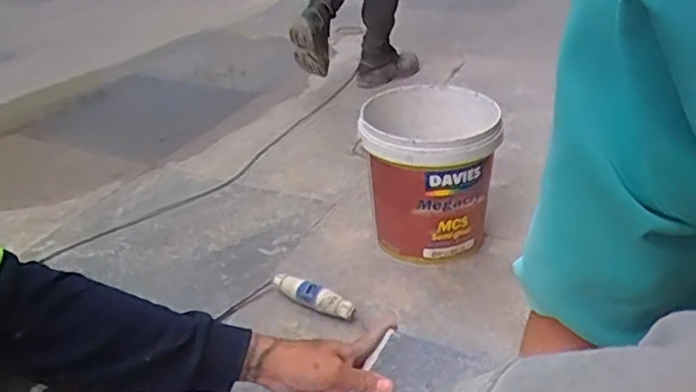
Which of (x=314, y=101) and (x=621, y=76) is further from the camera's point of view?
(x=314, y=101)

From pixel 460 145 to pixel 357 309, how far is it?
14.97 inches

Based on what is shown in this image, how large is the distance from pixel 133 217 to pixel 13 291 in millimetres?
1122

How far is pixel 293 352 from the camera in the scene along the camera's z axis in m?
0.626

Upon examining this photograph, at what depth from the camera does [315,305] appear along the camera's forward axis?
4.258ft

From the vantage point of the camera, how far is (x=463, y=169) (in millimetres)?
1313

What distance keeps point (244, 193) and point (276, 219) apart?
0.596 feet

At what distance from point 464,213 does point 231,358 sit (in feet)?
2.692

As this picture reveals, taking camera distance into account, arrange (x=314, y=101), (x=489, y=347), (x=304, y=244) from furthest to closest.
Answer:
(x=314, y=101) → (x=304, y=244) → (x=489, y=347)

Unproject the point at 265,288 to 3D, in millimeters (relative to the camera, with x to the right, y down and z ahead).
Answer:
(-172, 193, 1380)

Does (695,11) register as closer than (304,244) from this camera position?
Yes

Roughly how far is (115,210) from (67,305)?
3.914 ft

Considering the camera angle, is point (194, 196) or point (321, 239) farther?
point (194, 196)

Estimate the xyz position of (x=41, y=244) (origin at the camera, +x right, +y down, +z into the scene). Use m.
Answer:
(-0.736, 0.116, 1.593)

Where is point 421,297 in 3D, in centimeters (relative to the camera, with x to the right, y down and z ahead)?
(15.1, 20.7, 135.5)

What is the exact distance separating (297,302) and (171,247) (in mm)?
406

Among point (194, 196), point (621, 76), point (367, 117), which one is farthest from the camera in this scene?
point (194, 196)

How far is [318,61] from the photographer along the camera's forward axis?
2.317 metres

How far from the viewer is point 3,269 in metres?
0.609

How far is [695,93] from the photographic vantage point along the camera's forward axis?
22.3 cm

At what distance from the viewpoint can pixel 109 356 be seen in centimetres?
62.0

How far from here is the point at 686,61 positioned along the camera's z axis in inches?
8.72

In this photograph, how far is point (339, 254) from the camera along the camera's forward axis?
150.8cm
